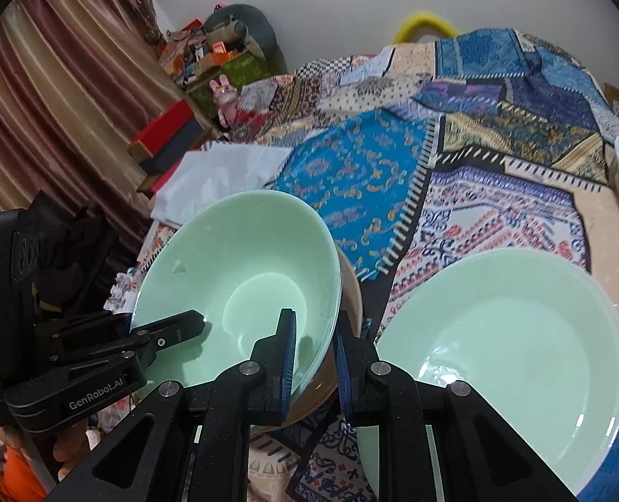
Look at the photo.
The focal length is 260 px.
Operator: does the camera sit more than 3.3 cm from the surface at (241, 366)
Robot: yes
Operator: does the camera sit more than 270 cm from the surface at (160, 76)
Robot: no
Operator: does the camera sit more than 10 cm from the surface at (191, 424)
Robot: no
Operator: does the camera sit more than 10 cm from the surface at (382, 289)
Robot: yes
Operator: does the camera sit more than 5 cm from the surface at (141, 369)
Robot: yes
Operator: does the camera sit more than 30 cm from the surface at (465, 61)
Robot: yes
